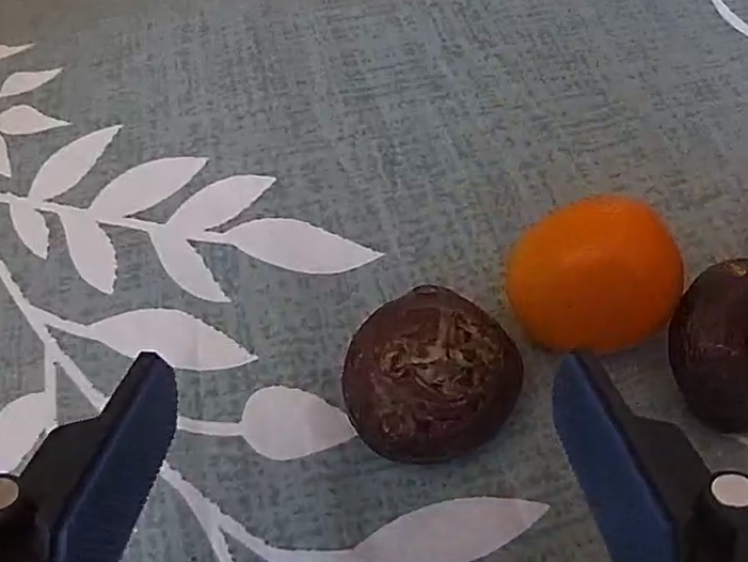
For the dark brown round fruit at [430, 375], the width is 0.038 m.
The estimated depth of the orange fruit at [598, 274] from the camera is 0.134 m.
